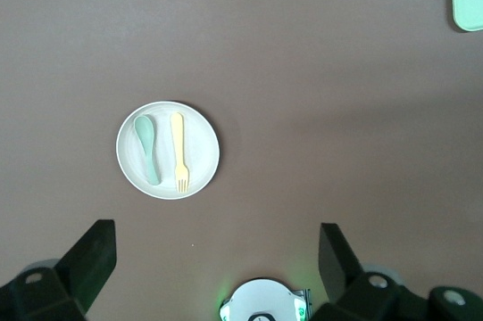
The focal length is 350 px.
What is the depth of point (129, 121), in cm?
66.9
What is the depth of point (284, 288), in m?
0.74
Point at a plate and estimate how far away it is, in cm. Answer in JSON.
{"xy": [168, 151], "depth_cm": 68.4}
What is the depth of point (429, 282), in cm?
73.3
